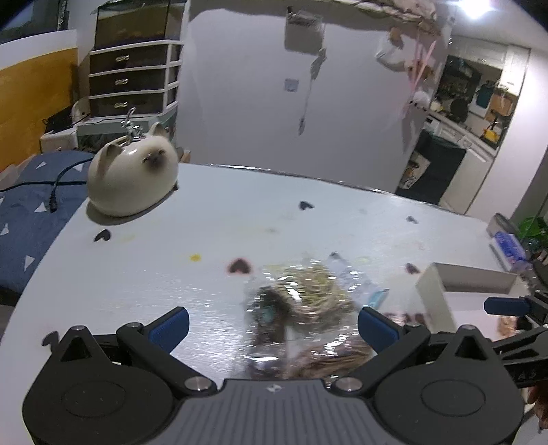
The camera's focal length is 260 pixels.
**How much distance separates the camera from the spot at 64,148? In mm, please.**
Approx. 675 mm.

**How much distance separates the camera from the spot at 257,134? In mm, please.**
Approx. 1054 mm.

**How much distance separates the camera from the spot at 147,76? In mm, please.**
Approx. 656 mm.

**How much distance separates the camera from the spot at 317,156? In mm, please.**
Approx. 1125 mm.

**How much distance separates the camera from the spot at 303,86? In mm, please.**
Approx. 905 mm.

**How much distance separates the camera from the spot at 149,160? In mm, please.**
Approx. 347 mm.

